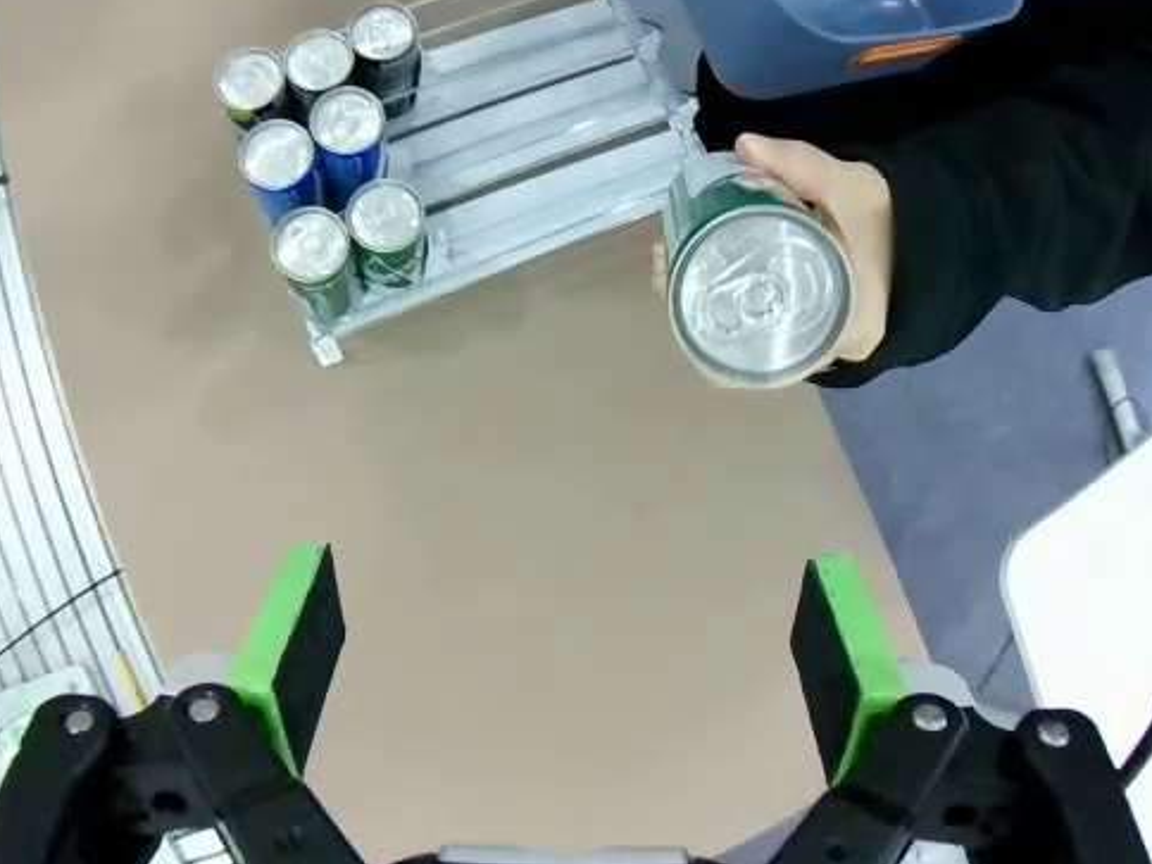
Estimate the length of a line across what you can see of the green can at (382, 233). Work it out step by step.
Real span: about 4.9 cm
Edge pixels: (351, 233), (424, 233)
Span in pixels = 424 - 351 = 73 px
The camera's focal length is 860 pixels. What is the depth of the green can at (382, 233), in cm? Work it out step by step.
Distance = focal length * real span / span in pixels = 860 * 4.9 / 73 = 57.7 cm
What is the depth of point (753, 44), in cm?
43.0
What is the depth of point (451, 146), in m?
0.719
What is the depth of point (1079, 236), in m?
0.447
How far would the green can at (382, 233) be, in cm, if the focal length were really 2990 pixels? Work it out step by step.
Distance = focal length * real span / span in pixels = 2990 * 4.9 / 73 = 200.7 cm
